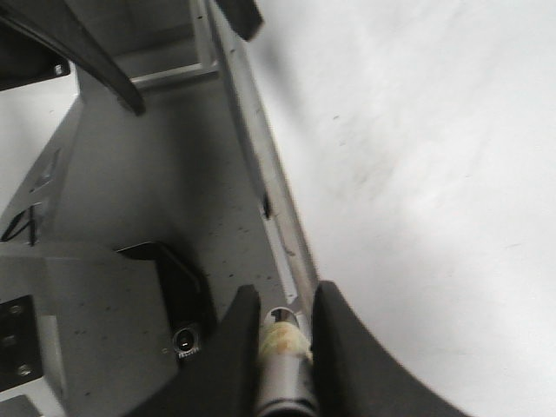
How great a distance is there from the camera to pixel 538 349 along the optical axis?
8.40 inches

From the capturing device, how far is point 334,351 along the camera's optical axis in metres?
0.078

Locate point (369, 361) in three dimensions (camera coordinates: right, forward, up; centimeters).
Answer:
(1.5, 7.4, -2.8)

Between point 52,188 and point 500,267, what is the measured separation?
20.41 inches

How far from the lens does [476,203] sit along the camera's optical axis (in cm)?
23.1

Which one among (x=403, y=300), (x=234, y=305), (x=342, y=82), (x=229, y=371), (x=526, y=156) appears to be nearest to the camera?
(x=229, y=371)

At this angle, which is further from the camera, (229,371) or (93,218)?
(93,218)

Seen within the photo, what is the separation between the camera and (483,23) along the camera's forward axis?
0.762 feet

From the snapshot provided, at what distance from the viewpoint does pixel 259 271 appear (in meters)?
1.208

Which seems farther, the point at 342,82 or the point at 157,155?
the point at 157,155

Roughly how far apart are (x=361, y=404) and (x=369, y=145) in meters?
0.225

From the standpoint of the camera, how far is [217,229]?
1254 millimetres

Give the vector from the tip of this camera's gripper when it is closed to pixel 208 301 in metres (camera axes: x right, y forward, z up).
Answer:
(-0.206, 1.073, -0.254)

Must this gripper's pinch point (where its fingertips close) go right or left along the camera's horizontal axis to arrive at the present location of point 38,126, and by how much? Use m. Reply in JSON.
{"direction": "left", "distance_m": 0.272}

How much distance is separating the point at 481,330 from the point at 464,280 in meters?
0.027

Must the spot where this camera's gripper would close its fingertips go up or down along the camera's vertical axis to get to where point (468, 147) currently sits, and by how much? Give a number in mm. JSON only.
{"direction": "up", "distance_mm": 60}

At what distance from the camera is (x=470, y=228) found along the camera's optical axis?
0.233 meters

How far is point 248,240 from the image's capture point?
4.054 ft

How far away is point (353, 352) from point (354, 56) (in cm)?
24.2

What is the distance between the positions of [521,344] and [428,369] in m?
0.054

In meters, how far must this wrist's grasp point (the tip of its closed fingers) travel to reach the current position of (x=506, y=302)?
0.157

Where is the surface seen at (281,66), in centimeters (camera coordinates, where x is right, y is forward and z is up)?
(0.0, 32.6, 10.2)

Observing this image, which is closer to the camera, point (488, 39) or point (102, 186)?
point (488, 39)

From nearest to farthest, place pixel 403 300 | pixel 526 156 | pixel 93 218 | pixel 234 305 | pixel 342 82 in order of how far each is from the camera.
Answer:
pixel 234 305, pixel 526 156, pixel 403 300, pixel 342 82, pixel 93 218

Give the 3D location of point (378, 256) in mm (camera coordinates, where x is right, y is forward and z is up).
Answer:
(60, 265, -36)

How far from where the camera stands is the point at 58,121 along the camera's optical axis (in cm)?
48.1
